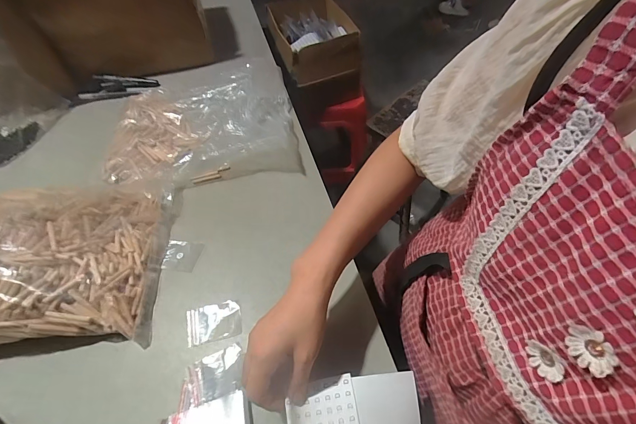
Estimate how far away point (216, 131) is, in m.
0.590
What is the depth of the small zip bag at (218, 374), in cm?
41.2
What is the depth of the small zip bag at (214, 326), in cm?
45.0
